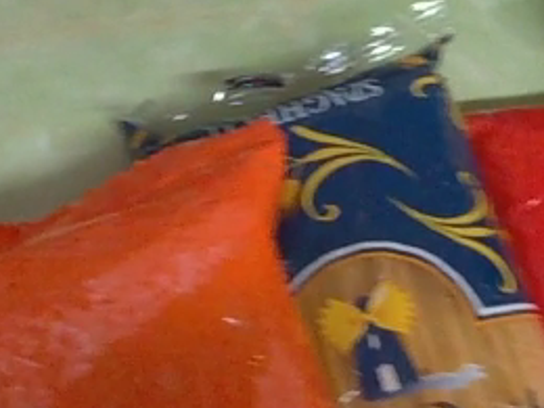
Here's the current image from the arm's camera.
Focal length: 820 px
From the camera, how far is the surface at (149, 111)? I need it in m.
0.213 m

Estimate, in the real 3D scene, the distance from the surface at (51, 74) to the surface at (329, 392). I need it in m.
0.110 m

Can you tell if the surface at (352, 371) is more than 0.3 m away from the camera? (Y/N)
N

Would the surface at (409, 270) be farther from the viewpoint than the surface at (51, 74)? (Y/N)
N

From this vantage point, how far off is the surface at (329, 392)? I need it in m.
0.162 m

